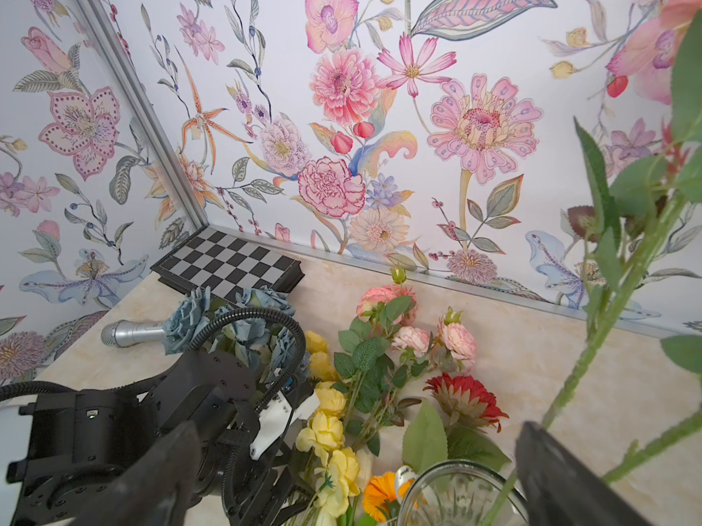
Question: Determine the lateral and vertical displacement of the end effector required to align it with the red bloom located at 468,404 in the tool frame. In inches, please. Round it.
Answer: 6 inches right, 10 inches down.

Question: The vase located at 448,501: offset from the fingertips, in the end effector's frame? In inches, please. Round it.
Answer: 3 inches right, 7 inches down, 4 inches forward.

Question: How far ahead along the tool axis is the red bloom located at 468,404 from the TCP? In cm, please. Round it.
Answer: 24 centimeters.

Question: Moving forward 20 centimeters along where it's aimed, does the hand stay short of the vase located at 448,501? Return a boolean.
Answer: False

